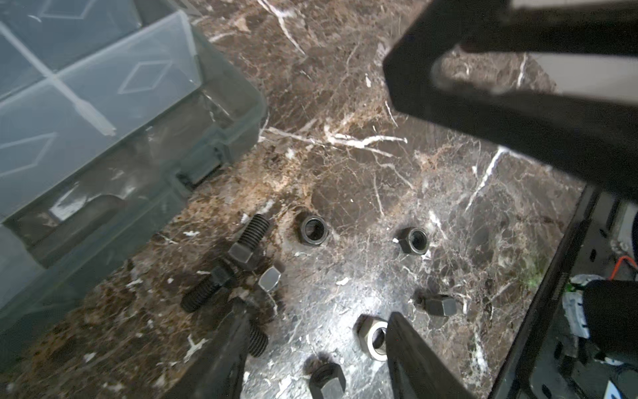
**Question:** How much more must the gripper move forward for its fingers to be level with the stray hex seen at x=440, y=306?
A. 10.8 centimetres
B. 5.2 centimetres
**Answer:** B. 5.2 centimetres

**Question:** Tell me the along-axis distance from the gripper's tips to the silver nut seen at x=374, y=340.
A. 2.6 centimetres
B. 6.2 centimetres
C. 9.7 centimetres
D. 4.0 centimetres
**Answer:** D. 4.0 centimetres

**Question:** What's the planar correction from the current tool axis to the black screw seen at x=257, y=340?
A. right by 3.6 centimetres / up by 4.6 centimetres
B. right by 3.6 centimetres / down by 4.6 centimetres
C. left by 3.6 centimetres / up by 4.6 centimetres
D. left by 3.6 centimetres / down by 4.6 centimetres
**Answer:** D. left by 3.6 centimetres / down by 4.6 centimetres

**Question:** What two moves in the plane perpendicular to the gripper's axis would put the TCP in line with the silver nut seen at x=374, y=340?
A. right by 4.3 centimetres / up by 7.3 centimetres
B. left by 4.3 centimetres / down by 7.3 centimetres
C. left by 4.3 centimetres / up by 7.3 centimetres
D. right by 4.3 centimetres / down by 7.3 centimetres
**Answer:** D. right by 4.3 centimetres / down by 7.3 centimetres

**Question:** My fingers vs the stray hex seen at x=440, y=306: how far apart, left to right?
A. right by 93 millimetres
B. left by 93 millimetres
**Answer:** A. right by 93 millimetres

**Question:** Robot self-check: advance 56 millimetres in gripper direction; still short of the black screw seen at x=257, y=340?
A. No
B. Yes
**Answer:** A. No

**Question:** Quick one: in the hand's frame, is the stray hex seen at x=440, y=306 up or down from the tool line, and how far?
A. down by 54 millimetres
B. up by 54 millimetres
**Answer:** A. down by 54 millimetres

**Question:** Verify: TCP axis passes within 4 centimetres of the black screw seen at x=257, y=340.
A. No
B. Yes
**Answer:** A. No

